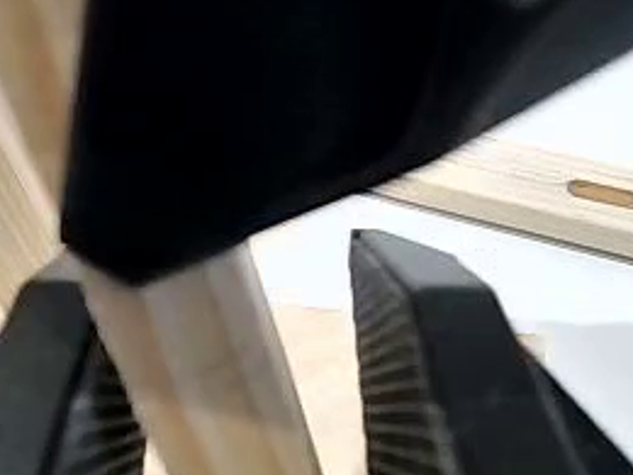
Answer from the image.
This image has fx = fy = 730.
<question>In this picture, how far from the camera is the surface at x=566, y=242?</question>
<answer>About 36 centimetres.</answer>
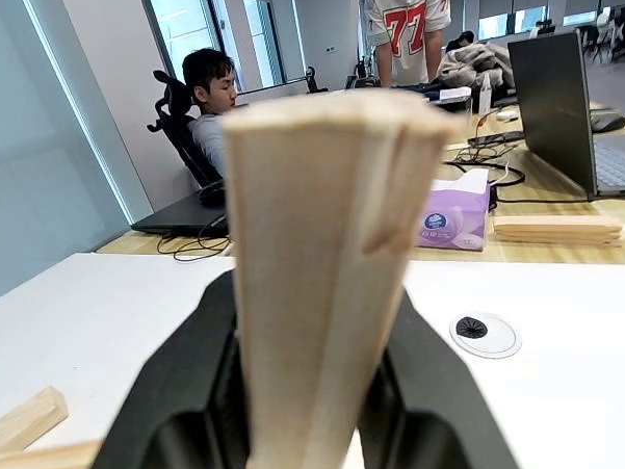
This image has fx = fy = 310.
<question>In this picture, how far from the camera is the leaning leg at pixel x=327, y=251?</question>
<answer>About 5 centimetres.</answer>
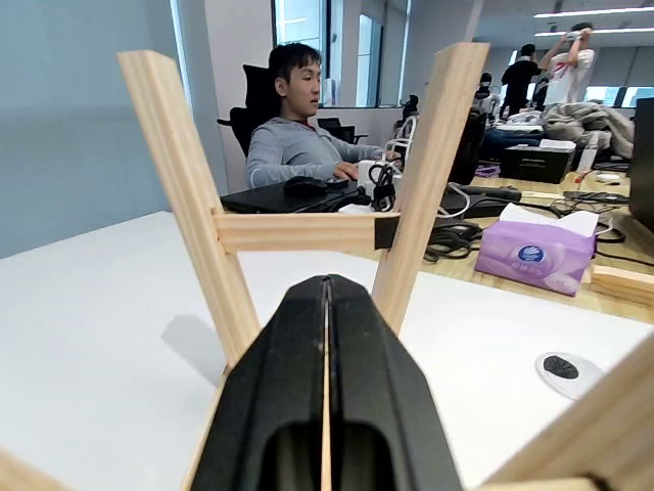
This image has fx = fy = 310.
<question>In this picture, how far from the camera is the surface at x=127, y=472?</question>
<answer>About 20 centimetres.</answer>
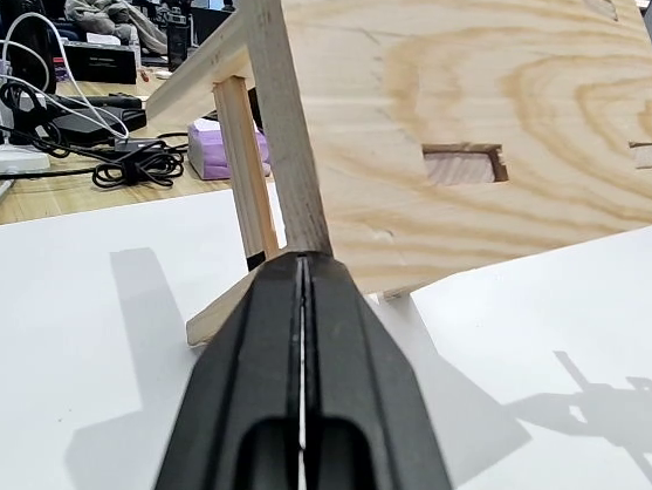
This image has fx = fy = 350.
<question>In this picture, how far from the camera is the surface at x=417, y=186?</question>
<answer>About 12 centimetres.</answer>
